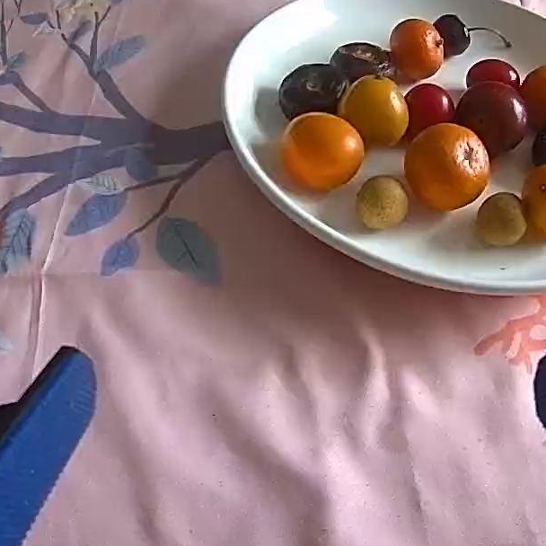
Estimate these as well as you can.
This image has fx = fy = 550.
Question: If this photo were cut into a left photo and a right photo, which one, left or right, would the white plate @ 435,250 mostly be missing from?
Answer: left

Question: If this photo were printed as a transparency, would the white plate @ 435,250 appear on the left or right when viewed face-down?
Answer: left

